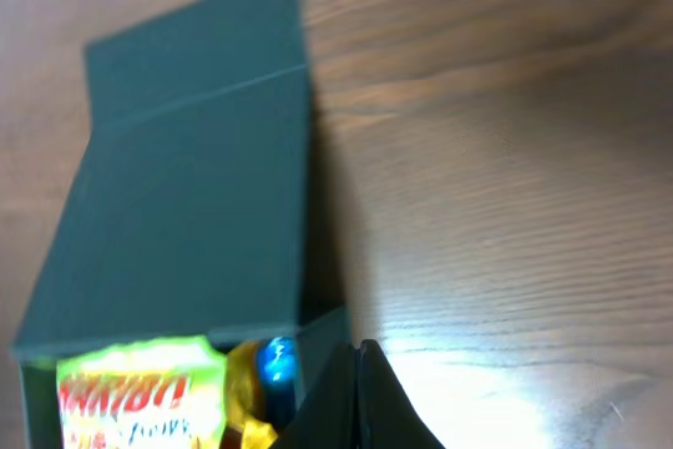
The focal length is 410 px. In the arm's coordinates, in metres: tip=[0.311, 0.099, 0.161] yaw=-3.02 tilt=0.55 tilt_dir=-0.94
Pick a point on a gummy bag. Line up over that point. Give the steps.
Gummy bag: pixel (138, 388)
Spot straight below the gripper: (427, 290)
Gap right in the image ≈ -0.161 m
Gap up in the image ≈ -0.058 m
Image right, in the arm's axes = (cos(yaw), sin(yaw)) = (cos(-3.02), sin(-3.02)) = (-0.993, -0.121)
Image up, in the arm's axes = (-sin(yaw), cos(yaw)) = (0.121, -0.993)
Move = gap right × image right + gap up × image up = -0.161 × (-0.993, -0.121) + (-0.058) × (0.121, -0.993) = (0.153, 0.077) m
Goal = tip + move = (0.311, 0.099) + (0.153, 0.077) = (0.464, 0.176) m
Length of the move = √(0.153² + 0.077²) = 0.171 m
Already lined up (within 0.02 m)? 0.171 ≥ 0.02, so no
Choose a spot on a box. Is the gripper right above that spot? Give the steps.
Box: pixel (175, 262)
Spot straight below the gripper: (427, 290)
Gap right in the image ≈ -0.147 m
Gap up in the image ≈ 0.017 m
Image right, in the arm's axes = (cos(yaw), sin(yaw)) = (cos(-3.02), sin(-3.02)) = (-0.993, -0.121)
Image up, in the arm's axes = (-sin(yaw), cos(yaw)) = (0.121, -0.993)
Move = gap right × image right + gap up × image up = -0.147 × (-0.993, -0.121) + 0.017 × (0.121, -0.993) = (0.148, 0.001) m
Goal = tip + move = (0.311, 0.099) + (0.148, 0.001) = (0.459, 0.100) m
Length of the move = √(0.148² + 0.001²) = 0.148 m
Lined up (within 0.02 m)? 0.148 ≥ 0.02, so no
